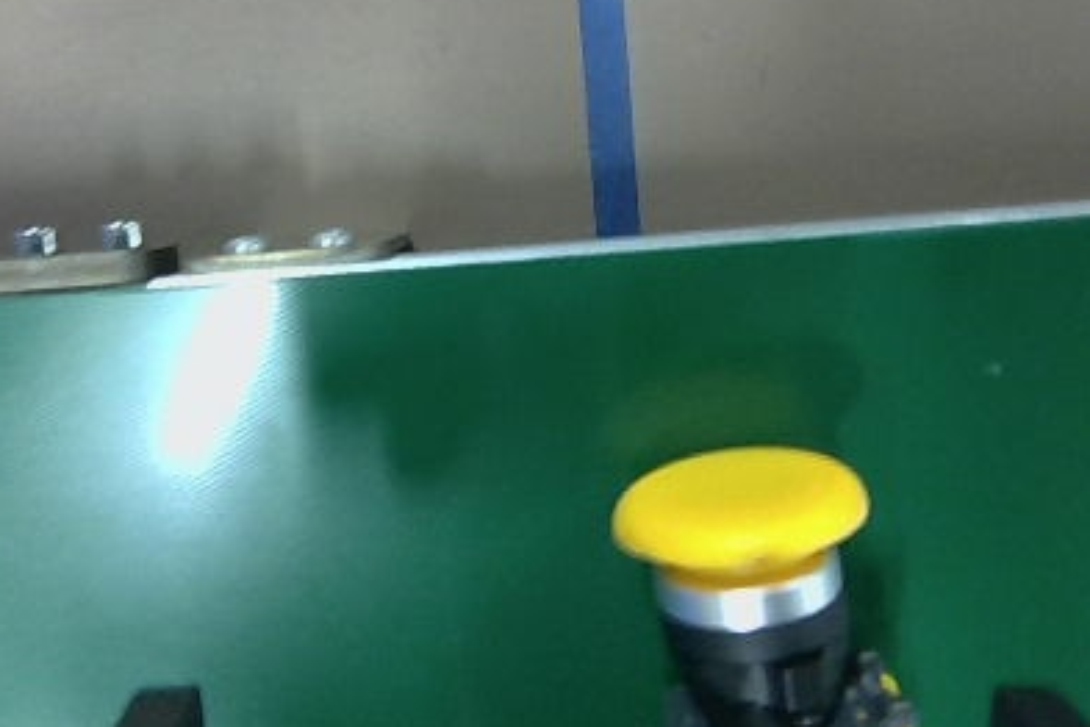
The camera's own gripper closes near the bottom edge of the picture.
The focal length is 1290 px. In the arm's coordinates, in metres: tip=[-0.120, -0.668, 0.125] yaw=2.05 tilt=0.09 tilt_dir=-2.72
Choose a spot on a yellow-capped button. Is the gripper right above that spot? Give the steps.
Yellow-capped button: at (753, 511)
Spot straight below the gripper: (582, 576)
Offset right in the picture ≈ 0.027 m
Offset up in the picture ≈ 0.014 m
Picture right, in the arm's axes = (cos(yaw), sin(yaw)) = (cos(2.05), sin(2.05)) = (-0.461, 0.887)
Picture up, in the arm's axes = (-sin(yaw), cos(yaw)) = (-0.887, -0.461)
Move = offset right × picture right + offset up × picture up = 0.027 × (-0.461, 0.887) + 0.014 × (-0.887, -0.461) = (-0.025, 0.017) m
New position = tip + move = (-0.120, -0.668) + (-0.025, 0.017) = (-0.145, -0.651) m
Distance to move = √((-0.025)² + 0.017²) = 0.030 m
Lined up (within 0.02 m)? 0.030 ≥ 0.02, so no
